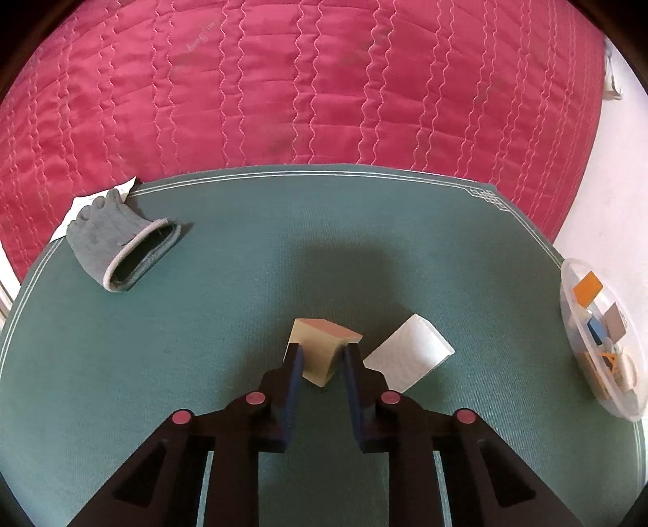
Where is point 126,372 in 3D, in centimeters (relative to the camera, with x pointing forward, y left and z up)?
(11.3, 12.6, -5.5)

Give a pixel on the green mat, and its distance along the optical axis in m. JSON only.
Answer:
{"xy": [284, 251], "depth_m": 0.199}

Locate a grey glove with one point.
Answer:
(118, 247)

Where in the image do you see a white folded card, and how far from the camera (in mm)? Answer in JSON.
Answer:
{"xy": [409, 353], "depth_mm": 122}

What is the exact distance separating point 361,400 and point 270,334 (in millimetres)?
85

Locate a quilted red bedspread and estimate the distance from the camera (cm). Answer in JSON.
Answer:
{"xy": [324, 81], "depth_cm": 25.6}

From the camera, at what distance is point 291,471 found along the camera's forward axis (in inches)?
3.73

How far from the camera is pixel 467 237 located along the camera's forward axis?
0.24 metres

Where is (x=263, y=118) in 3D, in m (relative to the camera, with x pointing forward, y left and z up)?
(0.278, 0.085, 0.227)

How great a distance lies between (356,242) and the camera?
21.5 centimetres

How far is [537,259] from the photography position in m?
0.24

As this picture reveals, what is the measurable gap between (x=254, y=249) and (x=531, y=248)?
351mm

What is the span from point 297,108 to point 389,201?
18.4cm

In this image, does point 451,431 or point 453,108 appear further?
point 453,108

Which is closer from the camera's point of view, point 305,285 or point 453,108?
point 305,285

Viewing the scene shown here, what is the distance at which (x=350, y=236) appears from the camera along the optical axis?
8.68 inches

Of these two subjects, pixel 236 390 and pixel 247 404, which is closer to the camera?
pixel 247 404

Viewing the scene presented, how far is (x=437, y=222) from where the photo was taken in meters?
0.26

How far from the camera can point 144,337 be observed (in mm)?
132

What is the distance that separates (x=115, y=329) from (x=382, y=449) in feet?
0.60

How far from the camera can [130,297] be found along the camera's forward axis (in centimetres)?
15.2
